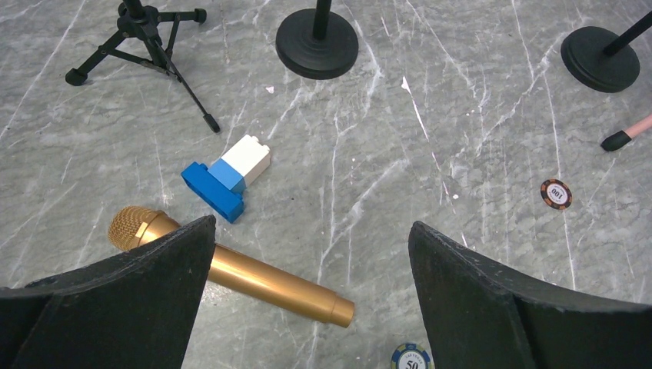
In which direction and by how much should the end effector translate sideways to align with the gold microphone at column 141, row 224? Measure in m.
My estimate is 0.155 m left.
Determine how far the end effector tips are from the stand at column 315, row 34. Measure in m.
Around 0.344 m to the stand at column 315, row 34.
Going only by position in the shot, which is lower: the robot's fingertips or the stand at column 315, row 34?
In the shot, the robot's fingertips appear lower than the stand at column 315, row 34.
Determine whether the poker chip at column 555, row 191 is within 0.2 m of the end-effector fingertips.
no
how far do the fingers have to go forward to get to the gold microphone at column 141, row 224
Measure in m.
0.074 m from the fingertips.
